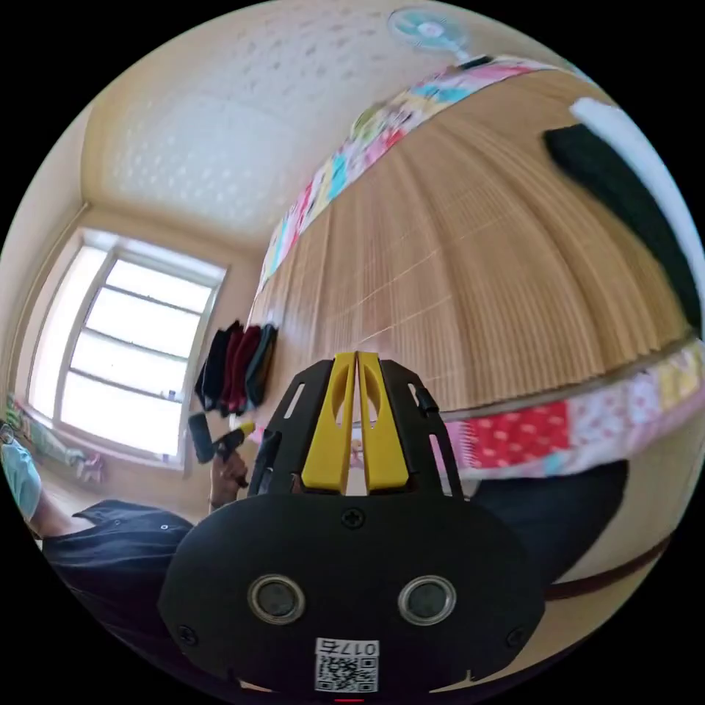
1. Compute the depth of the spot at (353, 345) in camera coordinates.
38 cm
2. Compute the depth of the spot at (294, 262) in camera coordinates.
80 cm
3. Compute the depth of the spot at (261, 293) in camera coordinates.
122 cm
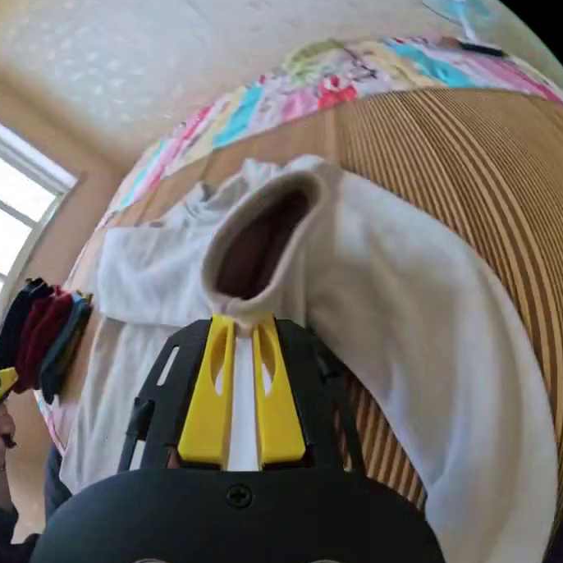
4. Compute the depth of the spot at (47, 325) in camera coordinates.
38 cm
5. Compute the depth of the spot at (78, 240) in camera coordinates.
118 cm
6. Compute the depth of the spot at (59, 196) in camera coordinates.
118 cm
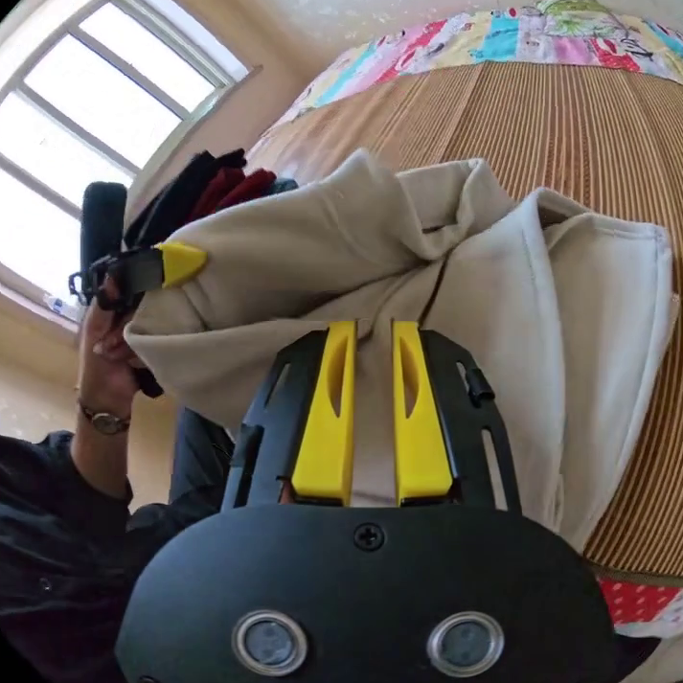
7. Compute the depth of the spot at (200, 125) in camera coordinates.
108 cm
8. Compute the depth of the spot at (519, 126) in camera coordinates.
26 cm
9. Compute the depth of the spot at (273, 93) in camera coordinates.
119 cm
